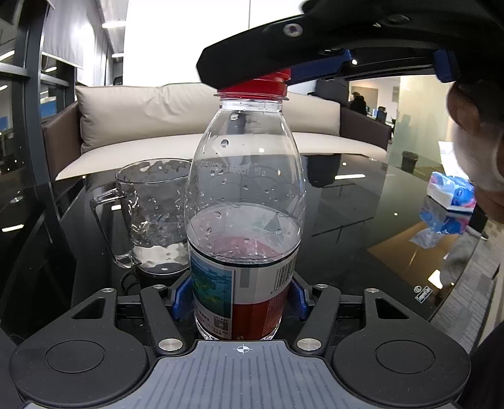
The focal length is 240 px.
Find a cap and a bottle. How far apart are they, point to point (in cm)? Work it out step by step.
Cap: pixel (270, 87), depth ≈ 8.6 cm
Bottle: pixel (244, 212), depth ≈ 9.4 cm
Difference in the image plane ≈ 5.3 cm
Depth difference = 9.4 − 8.6 = 0.8 cm
Straight-line distance = √(difference in the image plane² + depth difference²) = √(5.3² + 0.8²) = 5.4 cm
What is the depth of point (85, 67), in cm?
275.4
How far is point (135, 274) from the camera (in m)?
0.23
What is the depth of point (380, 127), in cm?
161.5
